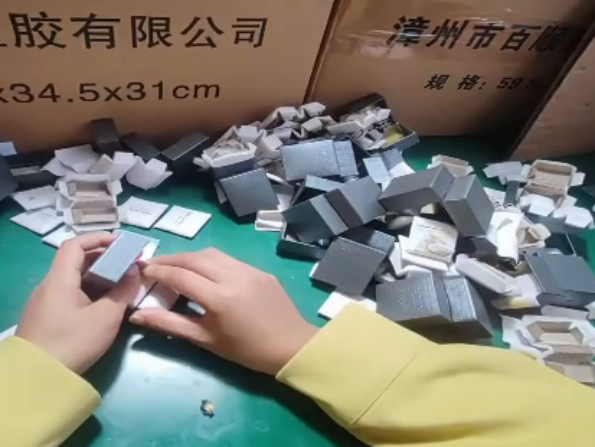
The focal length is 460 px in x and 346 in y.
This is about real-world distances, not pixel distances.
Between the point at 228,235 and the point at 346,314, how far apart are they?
154 mm

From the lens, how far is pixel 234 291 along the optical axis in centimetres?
29.7

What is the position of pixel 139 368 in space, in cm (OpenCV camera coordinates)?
(-11.1, 13.2, 32.1)

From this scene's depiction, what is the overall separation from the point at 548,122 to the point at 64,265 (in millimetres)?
576

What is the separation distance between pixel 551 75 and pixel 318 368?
53.9 cm

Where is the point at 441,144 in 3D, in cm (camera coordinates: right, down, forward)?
(20.6, -15.3, 67.7)

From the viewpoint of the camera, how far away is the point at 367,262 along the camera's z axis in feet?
1.284

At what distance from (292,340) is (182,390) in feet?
0.295

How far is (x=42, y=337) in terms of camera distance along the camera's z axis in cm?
26.1

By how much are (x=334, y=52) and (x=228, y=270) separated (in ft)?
1.084

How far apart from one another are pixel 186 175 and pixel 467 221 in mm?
276

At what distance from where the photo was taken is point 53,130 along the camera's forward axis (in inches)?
16.48

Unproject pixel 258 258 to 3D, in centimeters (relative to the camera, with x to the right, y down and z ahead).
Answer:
(-3.7, 4.1, 41.6)

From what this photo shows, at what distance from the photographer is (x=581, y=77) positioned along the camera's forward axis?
531 mm

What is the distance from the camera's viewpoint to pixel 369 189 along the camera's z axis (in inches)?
15.98

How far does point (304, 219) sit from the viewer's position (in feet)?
1.403

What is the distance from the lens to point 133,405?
0.302 meters

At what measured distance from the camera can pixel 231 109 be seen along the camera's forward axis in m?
0.462
